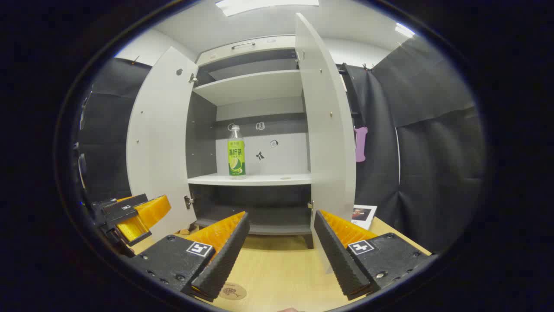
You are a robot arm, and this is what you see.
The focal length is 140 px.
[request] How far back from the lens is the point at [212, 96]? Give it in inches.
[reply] 22.7 inches.
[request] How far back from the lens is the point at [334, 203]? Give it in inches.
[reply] 7.4 inches.
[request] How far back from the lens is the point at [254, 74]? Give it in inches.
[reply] 17.5 inches.
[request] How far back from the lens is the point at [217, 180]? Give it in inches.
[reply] 19.2 inches.
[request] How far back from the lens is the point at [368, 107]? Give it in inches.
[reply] 32.7 inches.
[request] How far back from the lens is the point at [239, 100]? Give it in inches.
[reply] 26.9 inches.
